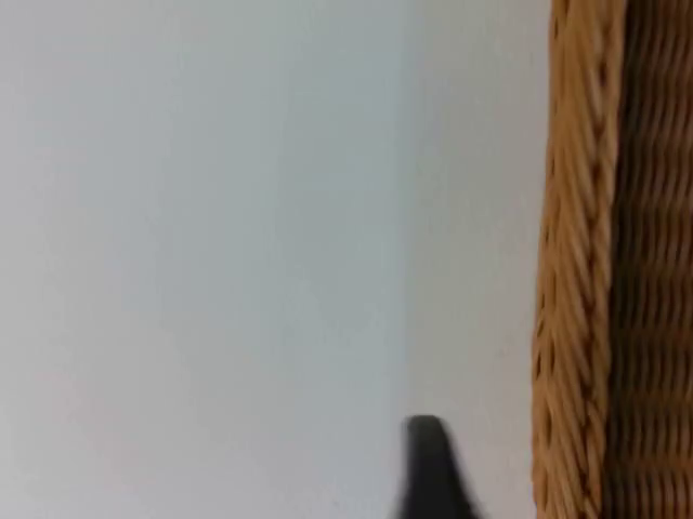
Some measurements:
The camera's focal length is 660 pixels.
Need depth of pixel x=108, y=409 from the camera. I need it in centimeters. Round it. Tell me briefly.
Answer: Its depth is about 27 centimeters.
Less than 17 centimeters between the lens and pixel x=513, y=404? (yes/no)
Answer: no
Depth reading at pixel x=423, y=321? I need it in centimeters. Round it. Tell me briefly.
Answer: About 29 centimeters.
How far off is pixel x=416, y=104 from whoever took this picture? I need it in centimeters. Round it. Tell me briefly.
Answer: It's about 29 centimeters away.
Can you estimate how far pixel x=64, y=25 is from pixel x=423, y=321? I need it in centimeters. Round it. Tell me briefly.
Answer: Around 19 centimeters, point to point.
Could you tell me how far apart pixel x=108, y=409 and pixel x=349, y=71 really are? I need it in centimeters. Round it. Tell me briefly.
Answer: roughly 17 centimeters
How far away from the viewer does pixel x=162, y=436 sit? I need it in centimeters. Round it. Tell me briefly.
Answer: About 27 centimeters.
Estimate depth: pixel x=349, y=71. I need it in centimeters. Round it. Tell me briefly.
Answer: About 29 centimeters.
